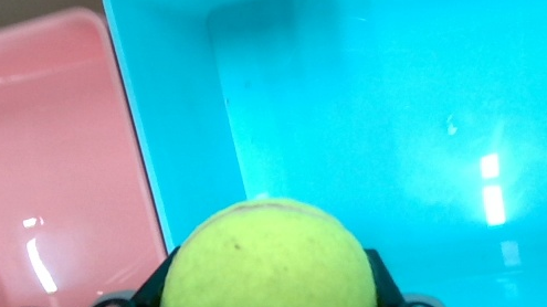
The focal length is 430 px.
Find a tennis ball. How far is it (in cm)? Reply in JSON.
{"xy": [269, 293], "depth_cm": 10.8}
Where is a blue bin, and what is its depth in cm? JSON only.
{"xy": [419, 57], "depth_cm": 29.1}
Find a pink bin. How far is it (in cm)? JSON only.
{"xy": [55, 231], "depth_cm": 35.1}
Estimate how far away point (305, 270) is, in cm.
11.3
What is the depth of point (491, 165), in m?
0.294
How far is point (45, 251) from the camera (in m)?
0.355
